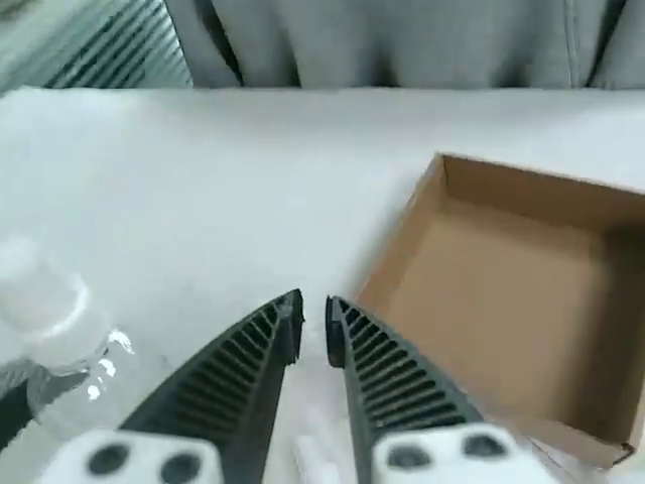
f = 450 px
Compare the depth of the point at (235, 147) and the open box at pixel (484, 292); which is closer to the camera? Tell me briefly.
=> The open box at pixel (484, 292) is in front.
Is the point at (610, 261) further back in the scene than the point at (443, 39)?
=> No.
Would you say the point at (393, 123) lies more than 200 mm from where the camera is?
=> Yes.
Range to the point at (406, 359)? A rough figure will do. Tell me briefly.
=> The camera is 99 mm from the point at (406, 359).
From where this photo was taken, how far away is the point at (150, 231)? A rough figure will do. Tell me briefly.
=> The point at (150, 231) sits about 432 mm away.
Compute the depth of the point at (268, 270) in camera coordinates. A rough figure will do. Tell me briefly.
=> That's 374 mm.
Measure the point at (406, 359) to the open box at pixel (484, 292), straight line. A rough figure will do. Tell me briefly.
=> It comes to 239 mm.
